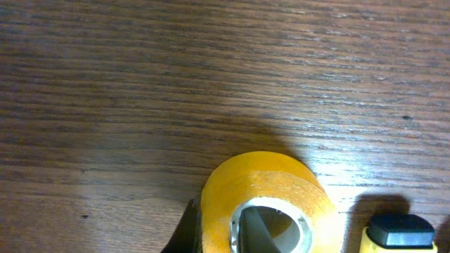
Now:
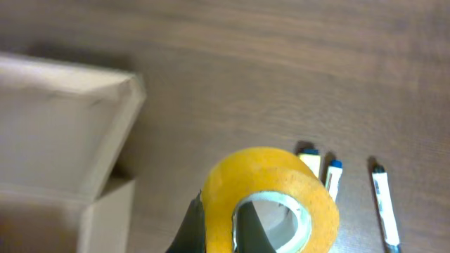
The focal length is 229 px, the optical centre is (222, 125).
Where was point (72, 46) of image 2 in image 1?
out of view
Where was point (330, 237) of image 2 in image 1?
moved
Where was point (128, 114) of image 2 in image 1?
out of view
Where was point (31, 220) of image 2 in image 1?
out of view
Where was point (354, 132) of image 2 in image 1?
out of view
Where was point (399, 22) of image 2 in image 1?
out of view
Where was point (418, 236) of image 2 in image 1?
out of view
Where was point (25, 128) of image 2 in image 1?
out of view
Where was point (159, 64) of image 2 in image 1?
out of view
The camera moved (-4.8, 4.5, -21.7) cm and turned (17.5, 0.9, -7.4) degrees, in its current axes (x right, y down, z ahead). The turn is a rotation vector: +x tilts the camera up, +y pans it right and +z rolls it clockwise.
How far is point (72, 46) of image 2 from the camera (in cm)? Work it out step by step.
Match in image 1: out of view, so can't triangulate
Depth ≈ 30.7 cm
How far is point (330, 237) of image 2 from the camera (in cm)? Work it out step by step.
Match in image 1: it moved, so can't triangulate
Depth ≈ 8.7 cm
